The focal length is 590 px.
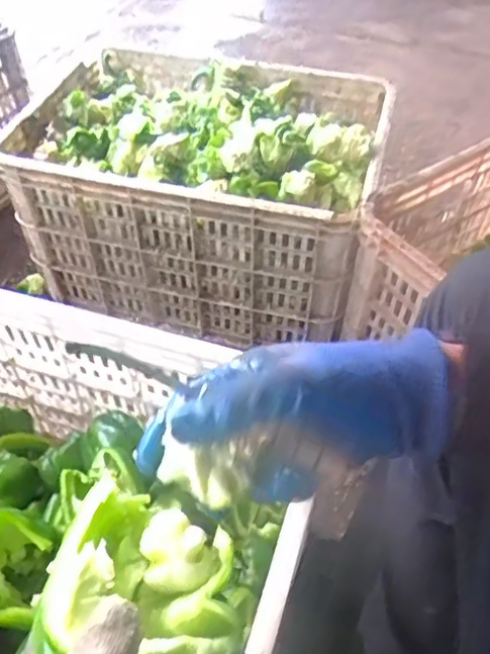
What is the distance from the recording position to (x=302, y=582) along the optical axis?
1.961 feet

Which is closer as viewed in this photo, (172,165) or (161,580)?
(161,580)

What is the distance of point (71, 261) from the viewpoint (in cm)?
86.3

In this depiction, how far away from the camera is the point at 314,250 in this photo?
2.341 ft

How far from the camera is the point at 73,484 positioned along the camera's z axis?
569mm

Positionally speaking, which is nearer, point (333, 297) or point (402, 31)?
point (333, 297)

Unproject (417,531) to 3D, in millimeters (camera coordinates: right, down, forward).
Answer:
(129, 153, 440)

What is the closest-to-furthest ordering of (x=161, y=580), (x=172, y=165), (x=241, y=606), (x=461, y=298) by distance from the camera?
(x=161, y=580) < (x=461, y=298) < (x=241, y=606) < (x=172, y=165)

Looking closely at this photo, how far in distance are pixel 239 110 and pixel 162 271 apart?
10.09 inches

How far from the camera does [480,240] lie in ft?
2.80

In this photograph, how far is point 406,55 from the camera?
126.8 cm

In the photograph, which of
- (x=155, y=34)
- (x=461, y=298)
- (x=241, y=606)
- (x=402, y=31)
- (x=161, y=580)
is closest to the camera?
(x=161, y=580)

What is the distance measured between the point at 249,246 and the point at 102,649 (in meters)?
0.57

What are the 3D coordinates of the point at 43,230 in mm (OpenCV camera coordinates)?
(-289, -138, 833)

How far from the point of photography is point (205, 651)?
0.25 metres

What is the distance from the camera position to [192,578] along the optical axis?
0.922 feet

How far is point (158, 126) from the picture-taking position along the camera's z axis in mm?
803

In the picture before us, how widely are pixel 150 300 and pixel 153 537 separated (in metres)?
0.61

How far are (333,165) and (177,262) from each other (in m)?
0.24

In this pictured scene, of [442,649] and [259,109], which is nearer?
[442,649]

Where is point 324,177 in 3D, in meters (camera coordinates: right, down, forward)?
(0.096, -0.181, 0.717)

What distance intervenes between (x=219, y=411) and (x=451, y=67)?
113.3 cm

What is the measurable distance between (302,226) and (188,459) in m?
0.44
